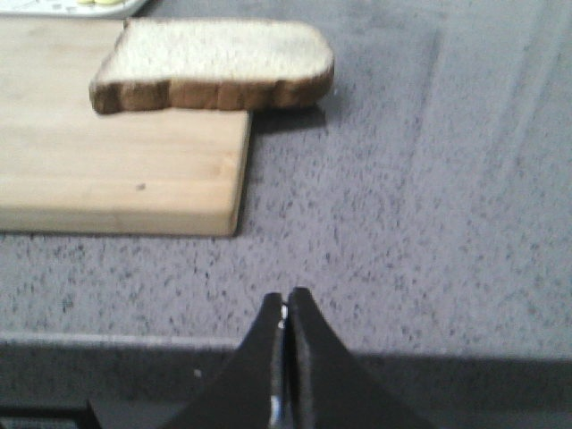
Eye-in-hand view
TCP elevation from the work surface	35mm
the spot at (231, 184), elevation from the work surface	16mm
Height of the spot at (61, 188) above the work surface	17mm
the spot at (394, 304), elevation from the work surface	0mm
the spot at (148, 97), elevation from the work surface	27mm
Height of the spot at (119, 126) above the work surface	17mm
